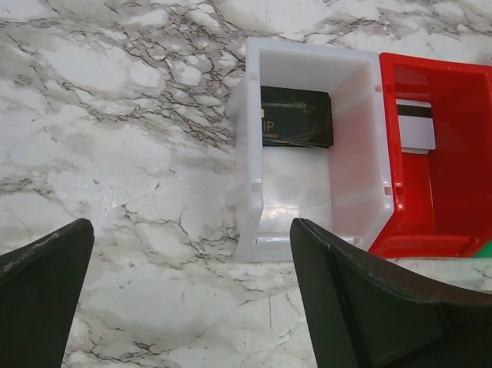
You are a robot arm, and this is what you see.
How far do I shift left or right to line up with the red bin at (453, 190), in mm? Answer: Right: 256 mm
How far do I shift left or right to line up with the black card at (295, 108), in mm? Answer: Right: 94 mm
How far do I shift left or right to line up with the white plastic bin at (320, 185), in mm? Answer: Right: 122 mm
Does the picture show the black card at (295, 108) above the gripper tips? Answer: Yes
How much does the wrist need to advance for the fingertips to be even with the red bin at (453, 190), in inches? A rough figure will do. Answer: 5 in
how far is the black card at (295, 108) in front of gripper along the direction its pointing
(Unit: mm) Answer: 192 mm
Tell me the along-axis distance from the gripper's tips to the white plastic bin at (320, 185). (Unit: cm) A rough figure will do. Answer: 14 cm
